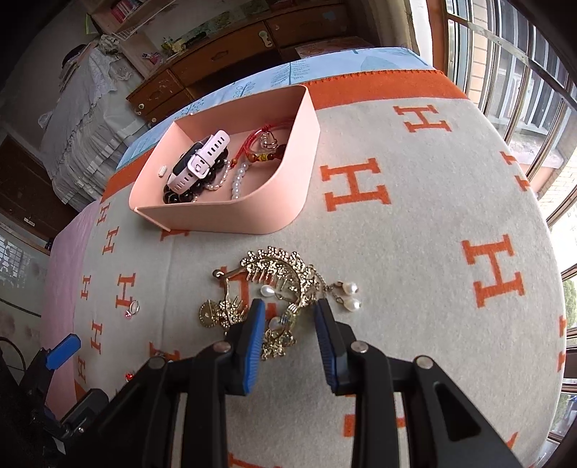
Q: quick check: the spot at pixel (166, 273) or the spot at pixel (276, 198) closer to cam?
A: The spot at pixel (276, 198)
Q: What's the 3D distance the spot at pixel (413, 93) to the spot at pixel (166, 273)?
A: About 12.4 in
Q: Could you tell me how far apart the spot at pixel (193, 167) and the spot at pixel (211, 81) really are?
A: About 43.3 in
